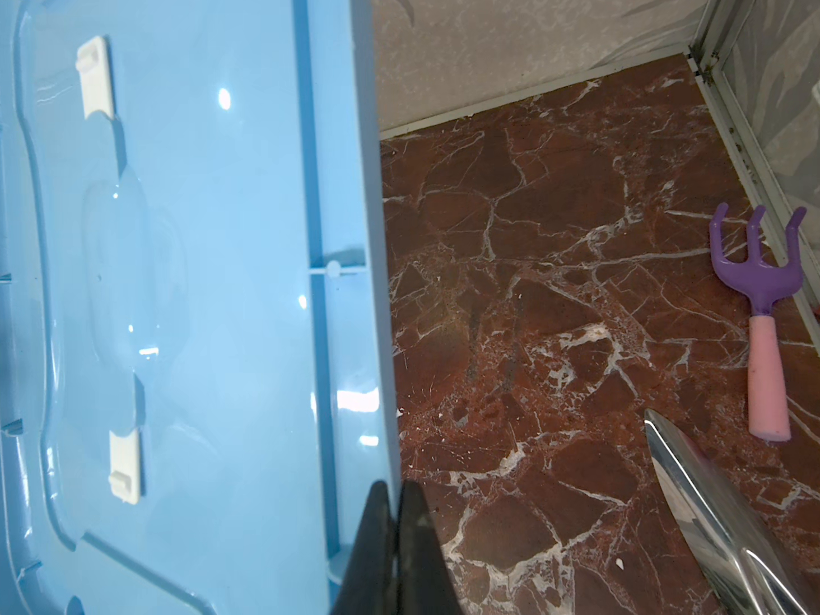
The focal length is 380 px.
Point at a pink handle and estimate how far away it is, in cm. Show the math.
Position in the image: (768, 408)
Endpoints: (762, 316), (770, 440)
Size in pixels = sqrt((770 - 762)^2 + (440 - 316)^2) = 124 px
Physical size: about 10.3 cm
Depth = focal length * physical size / size in pixels = 380 * 10.3 / 124 = 31.6 cm
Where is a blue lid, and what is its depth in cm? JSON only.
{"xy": [175, 238], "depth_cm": 13.5}
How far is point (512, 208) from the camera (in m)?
0.491
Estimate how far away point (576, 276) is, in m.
0.437
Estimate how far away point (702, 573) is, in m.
0.320
